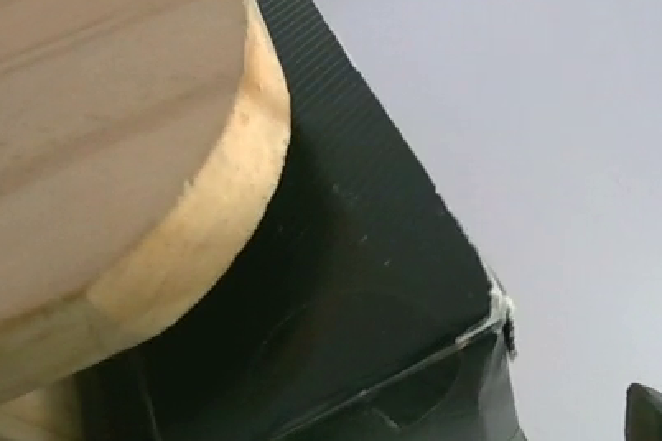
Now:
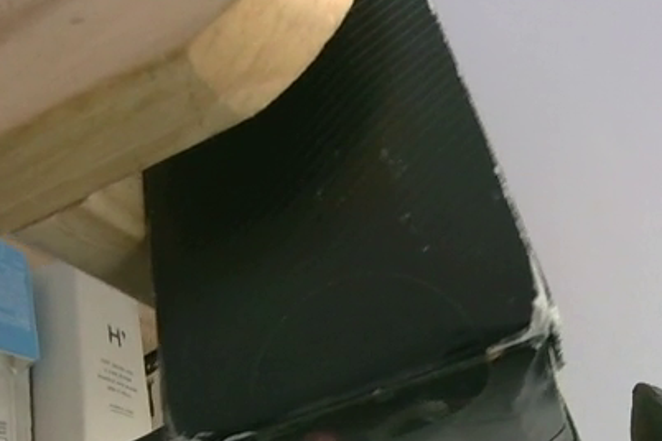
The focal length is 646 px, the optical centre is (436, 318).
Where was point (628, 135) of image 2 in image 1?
[544, 220]
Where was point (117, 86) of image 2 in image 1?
[7, 327]
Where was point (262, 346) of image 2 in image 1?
moved
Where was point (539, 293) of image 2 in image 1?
moved
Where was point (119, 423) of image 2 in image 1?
out of view
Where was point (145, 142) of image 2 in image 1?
[40, 368]
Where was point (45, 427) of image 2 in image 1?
out of view
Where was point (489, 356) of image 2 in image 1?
moved
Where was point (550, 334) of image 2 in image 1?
moved
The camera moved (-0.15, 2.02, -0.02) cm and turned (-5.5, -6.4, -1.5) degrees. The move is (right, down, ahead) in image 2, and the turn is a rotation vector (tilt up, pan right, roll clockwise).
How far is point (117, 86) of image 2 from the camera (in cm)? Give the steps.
Match in image 1: (7, 327)
Lens distortion: small
With the camera's turn undone = (7, 327) rotated by (5.5, 6.4, 1.5) degrees = (103, 257)
Parallax in y = 257 - 86 = 171 px
Pixels from centre = 257 - 318 = -61 px
Depth = (focal length × move down - pixels from centre × move ahead) / parallax = (646 × 2.02 - (-61) × (-0.02)) / 171 = (1304.92 - 1.22) / 171 = 1303.7 / 171 = 7.6 cm
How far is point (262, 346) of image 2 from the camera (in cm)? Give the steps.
Match in image 1: it moved, so can't triangulate
Depth by eye ≈ 8.9 cm
